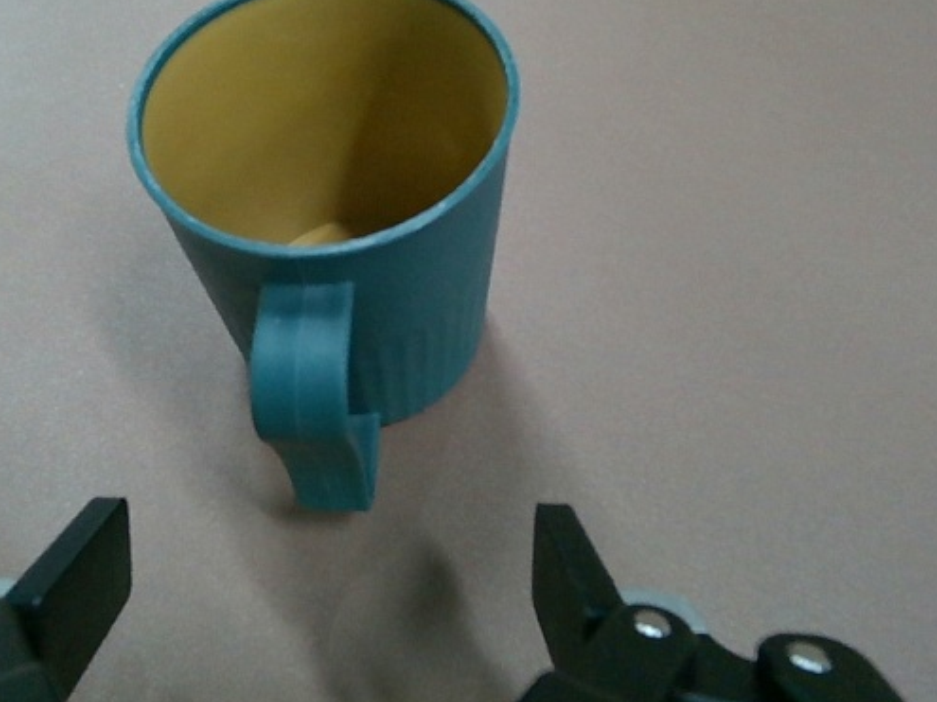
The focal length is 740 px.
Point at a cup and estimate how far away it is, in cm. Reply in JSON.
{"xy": [320, 123], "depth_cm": 20.6}
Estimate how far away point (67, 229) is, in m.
0.258
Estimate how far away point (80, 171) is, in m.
0.274
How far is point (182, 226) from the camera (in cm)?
13.7
